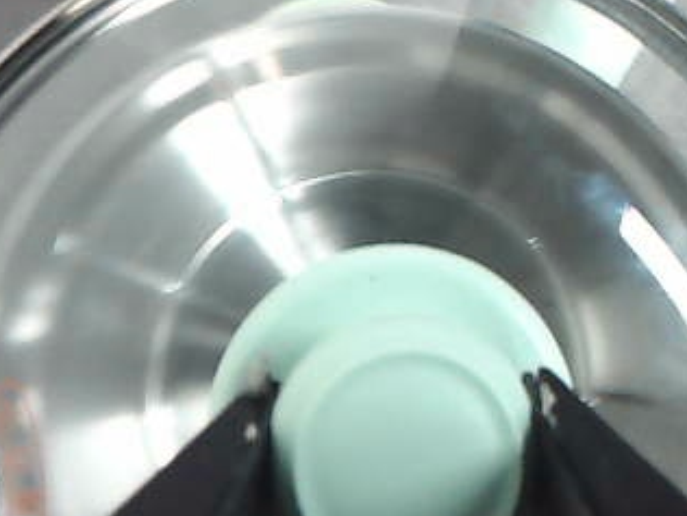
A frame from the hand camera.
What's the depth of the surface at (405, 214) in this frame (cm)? about 17.5 centimeters
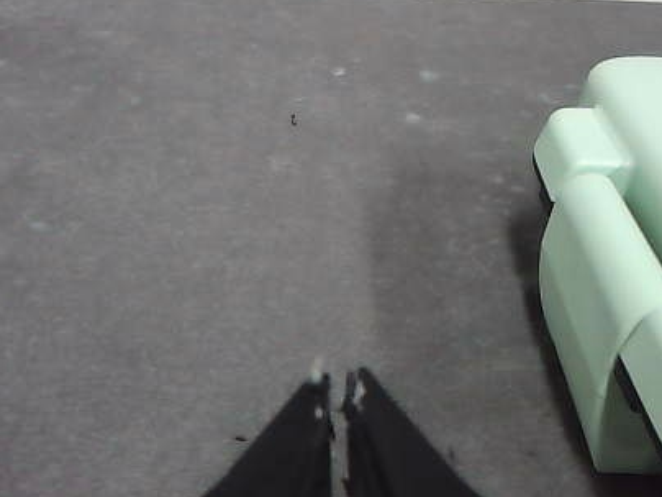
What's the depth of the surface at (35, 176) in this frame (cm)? about 38.5 centimeters
